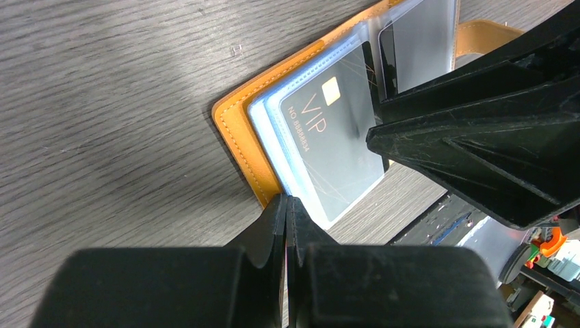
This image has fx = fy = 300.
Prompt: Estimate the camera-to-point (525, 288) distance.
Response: 2767 mm.

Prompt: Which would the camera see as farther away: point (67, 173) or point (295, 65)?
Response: Point (295, 65).

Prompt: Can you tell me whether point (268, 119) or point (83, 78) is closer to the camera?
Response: Point (83, 78).

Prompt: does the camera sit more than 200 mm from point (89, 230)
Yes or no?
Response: No.

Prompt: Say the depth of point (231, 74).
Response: 114 mm.

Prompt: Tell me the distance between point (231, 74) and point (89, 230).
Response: 77 mm.

